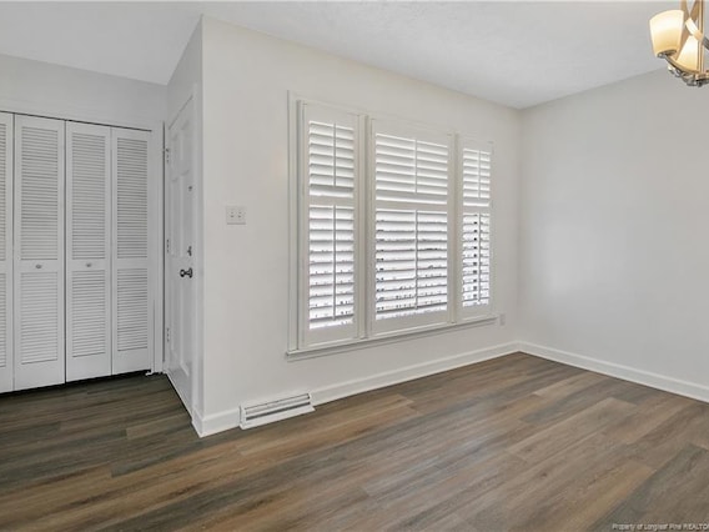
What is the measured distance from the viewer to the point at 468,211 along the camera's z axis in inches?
145

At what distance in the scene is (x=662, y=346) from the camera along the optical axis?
126 inches

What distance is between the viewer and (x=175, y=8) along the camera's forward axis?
226cm

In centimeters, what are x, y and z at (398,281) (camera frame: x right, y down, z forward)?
(35, 12, 320)

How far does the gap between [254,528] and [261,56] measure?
8.46ft

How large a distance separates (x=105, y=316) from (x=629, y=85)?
4717 millimetres

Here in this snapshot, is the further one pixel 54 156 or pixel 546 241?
pixel 546 241

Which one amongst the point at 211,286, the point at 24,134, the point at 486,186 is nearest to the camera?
the point at 211,286

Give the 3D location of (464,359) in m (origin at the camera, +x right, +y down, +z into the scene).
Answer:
(1.03, 0.86, 3.73)

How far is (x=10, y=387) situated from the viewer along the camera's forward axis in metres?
2.93

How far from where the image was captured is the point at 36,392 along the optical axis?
9.81 ft

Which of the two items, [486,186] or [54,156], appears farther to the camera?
[486,186]

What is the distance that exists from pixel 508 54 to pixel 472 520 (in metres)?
2.92

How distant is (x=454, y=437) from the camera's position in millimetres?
2379

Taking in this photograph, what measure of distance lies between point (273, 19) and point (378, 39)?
69 cm

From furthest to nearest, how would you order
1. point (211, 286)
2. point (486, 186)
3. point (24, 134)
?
point (486, 186), point (24, 134), point (211, 286)

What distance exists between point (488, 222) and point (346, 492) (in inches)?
112

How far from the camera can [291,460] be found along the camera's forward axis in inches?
83.0

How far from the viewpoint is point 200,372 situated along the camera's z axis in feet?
7.93

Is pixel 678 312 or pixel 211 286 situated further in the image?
pixel 678 312

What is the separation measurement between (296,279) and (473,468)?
59.8 inches

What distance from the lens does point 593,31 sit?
8.49ft

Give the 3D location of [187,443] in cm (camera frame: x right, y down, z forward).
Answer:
(-95, 101, 226)
